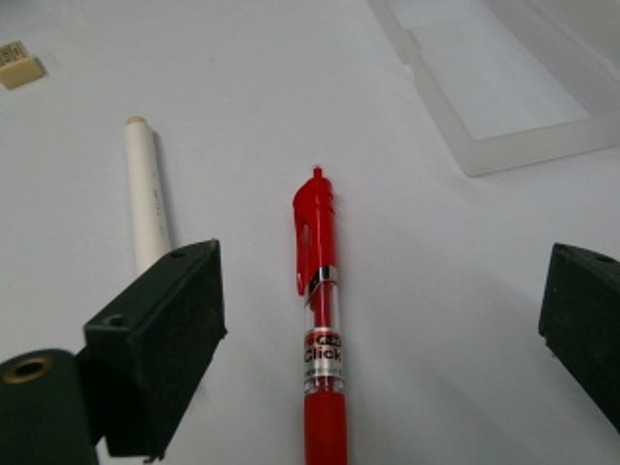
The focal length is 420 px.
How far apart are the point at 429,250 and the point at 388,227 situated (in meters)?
0.018

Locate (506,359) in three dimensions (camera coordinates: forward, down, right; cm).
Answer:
(12.2, 3.8, 5.9)

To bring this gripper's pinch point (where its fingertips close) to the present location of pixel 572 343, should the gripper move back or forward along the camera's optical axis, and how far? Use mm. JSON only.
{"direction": "back", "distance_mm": 28}

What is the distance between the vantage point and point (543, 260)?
0.140m

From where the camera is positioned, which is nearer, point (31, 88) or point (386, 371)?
point (386, 371)

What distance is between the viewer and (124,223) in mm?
185

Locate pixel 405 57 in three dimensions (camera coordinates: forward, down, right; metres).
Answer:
(0.227, -0.096, 0.053)

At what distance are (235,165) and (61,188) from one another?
8.4cm

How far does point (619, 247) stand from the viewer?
0.138 metres

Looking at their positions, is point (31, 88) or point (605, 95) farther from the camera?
point (31, 88)

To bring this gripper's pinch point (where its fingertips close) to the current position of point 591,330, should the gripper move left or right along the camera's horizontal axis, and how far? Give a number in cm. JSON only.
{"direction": "right", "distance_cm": 3.8}

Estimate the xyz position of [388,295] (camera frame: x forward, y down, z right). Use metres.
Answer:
(0.142, 0.022, 0.027)

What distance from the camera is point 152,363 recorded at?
0.224ft

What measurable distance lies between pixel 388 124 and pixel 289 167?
0.169 ft

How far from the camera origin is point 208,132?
0.706 ft

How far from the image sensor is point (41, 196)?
20.5cm

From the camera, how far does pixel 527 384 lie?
0.384ft

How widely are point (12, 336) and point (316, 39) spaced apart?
0.704 ft

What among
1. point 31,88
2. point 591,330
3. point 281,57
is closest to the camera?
point 591,330

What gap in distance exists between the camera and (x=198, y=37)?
0.281m

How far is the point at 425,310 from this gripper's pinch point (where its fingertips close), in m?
0.037

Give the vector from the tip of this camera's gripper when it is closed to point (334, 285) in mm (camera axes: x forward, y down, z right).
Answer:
(27, 9, -9)

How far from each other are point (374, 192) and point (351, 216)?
1.5cm

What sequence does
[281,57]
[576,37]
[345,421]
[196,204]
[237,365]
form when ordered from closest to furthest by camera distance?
[345,421]
[237,365]
[196,204]
[576,37]
[281,57]

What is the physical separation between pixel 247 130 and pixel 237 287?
90 millimetres

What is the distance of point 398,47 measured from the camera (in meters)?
0.236

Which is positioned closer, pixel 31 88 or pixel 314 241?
pixel 314 241
